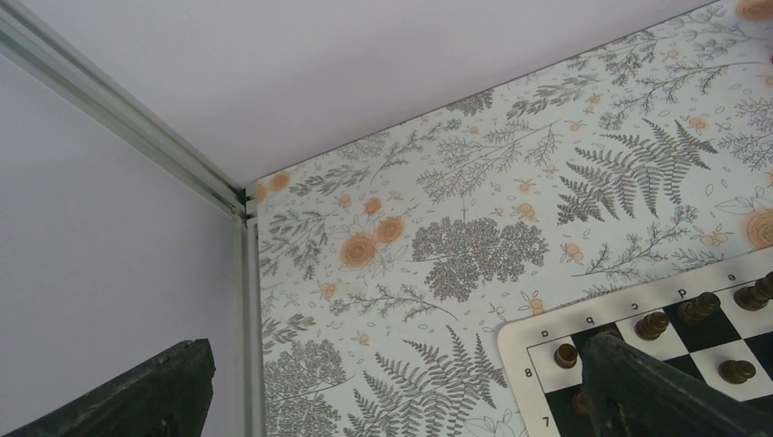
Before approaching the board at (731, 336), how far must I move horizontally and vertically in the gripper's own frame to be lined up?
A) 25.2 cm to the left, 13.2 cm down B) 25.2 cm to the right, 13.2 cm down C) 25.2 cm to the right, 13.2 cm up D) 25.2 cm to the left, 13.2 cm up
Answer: B) 25.2 cm to the right, 13.2 cm down
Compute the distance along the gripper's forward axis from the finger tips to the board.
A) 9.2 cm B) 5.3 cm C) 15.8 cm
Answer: C) 15.8 cm
